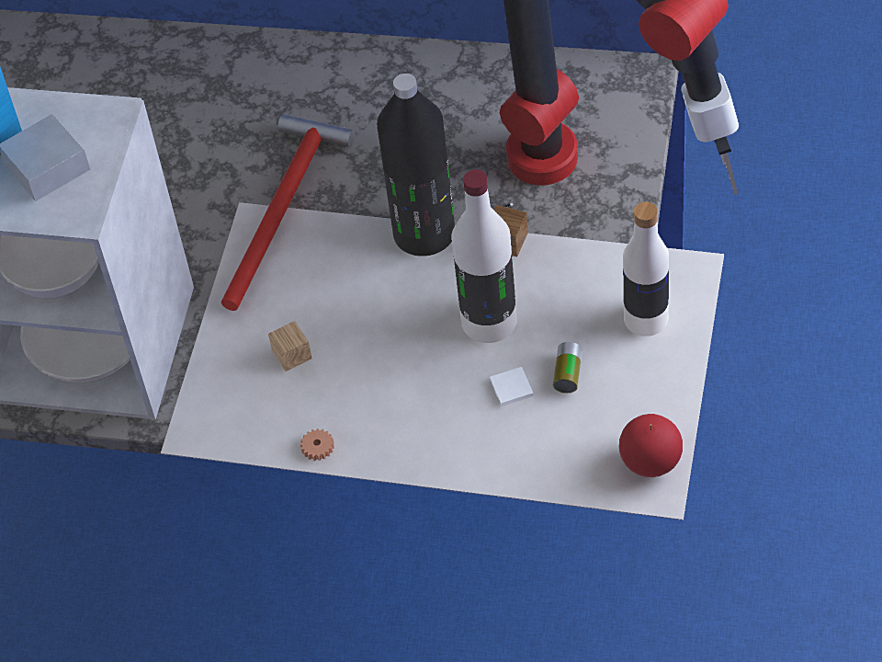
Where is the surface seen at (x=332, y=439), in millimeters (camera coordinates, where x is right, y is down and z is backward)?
(-143, 143, -2974)

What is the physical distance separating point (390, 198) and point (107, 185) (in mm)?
467

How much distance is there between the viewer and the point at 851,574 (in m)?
3.799

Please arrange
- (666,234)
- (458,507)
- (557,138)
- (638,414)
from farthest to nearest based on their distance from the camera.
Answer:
1. (458,507)
2. (666,234)
3. (557,138)
4. (638,414)

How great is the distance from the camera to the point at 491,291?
9.744 ft

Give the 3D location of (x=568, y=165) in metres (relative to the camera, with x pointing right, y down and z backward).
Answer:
(0.180, -0.234, -3.201)

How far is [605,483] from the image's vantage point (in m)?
2.917

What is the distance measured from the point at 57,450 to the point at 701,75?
1680mm

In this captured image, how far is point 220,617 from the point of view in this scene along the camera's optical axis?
3.841 meters

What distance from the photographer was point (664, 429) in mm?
2871

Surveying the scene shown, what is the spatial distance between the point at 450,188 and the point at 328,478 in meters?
1.018

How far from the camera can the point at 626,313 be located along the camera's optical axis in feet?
9.962

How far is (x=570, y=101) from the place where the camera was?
3.139m

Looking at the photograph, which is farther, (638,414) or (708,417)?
(708,417)

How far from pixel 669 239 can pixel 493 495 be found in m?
0.915

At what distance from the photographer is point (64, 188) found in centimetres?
276.7

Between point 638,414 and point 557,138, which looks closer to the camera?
point 638,414
